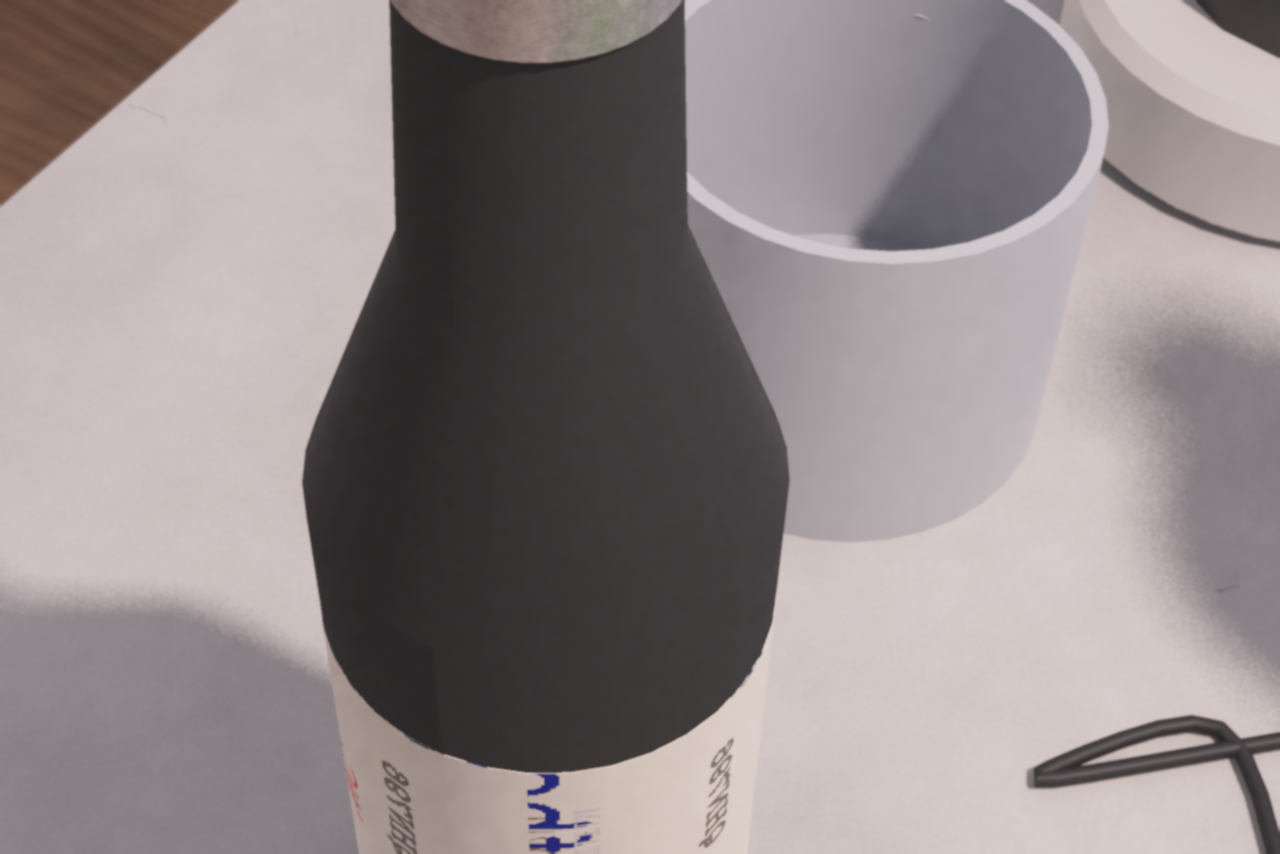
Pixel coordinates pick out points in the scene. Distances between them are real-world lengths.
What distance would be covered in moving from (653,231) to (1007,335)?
18.9 cm

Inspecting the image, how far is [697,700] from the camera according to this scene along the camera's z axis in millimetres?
261

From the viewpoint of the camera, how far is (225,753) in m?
0.395

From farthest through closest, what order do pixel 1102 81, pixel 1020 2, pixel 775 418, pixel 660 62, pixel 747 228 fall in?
1. pixel 1102 81
2. pixel 1020 2
3. pixel 747 228
4. pixel 775 418
5. pixel 660 62

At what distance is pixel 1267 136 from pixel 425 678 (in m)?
0.285

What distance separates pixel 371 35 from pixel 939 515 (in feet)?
0.654

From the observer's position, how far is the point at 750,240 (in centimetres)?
37.6

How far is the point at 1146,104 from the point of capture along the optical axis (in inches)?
18.91

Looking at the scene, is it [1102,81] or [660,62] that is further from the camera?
[1102,81]

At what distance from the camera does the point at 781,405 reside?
40.3 cm

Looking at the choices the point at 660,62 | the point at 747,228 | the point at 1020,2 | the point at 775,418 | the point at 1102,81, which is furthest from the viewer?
the point at 1102,81

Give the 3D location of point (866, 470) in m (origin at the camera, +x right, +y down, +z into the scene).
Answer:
(0.044, 0.008, 0.413)

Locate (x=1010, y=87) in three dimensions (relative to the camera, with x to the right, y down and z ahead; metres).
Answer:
(0.075, -0.069, 0.430)

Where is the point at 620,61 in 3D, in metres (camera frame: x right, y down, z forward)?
(-0.002, -0.034, 0.200)

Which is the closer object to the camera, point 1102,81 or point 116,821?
point 116,821

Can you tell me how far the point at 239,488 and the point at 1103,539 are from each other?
176 mm

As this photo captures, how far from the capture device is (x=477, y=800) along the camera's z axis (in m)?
0.268

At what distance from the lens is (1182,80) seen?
0.473 metres

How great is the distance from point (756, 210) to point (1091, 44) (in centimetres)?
9.0

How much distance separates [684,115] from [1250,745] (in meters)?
0.230

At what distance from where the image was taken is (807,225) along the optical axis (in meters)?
0.480

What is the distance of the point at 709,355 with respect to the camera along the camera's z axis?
0.238m

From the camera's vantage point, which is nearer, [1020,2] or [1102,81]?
[1020,2]
